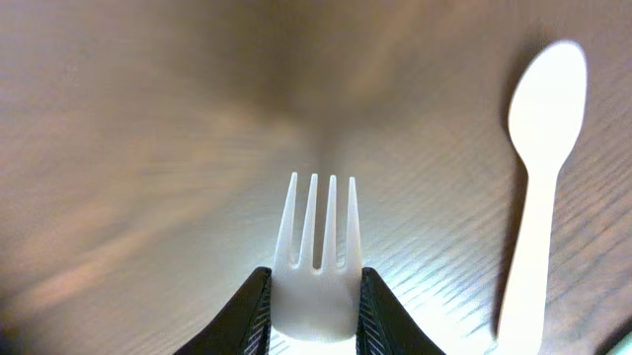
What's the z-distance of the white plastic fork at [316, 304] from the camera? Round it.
Roughly 9 cm.
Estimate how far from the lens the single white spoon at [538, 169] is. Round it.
Roughly 17 cm.
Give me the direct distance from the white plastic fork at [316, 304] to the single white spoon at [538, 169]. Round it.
Roughly 15 cm.
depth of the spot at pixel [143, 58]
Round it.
Roughly 18 cm.
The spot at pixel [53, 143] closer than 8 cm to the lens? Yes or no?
No.
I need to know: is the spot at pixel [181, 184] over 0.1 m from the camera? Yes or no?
Yes.
